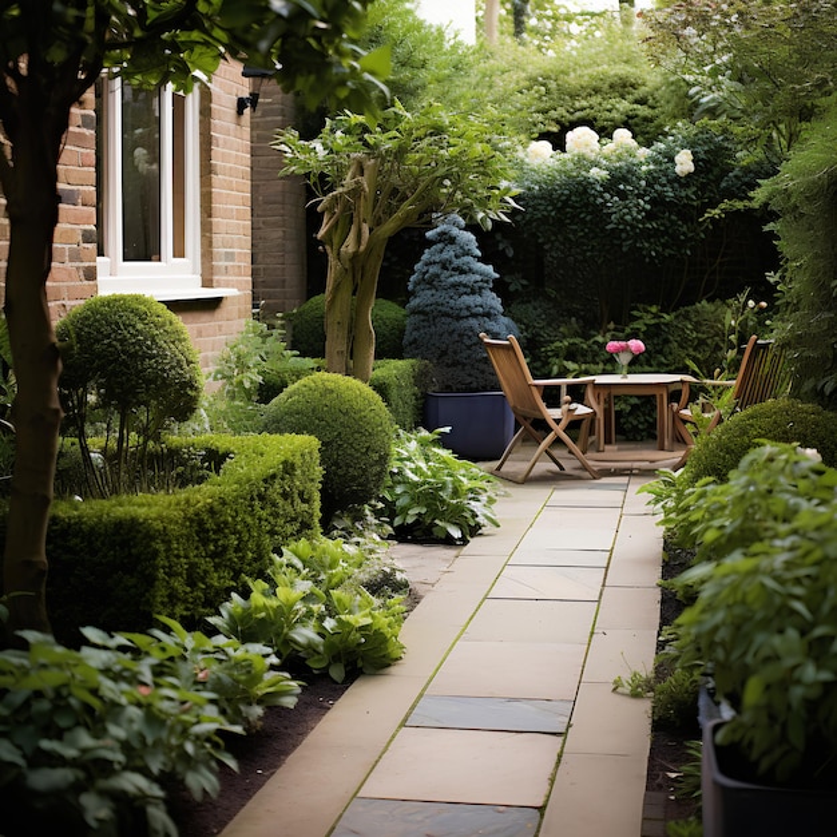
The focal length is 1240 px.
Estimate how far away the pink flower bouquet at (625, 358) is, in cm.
918.8
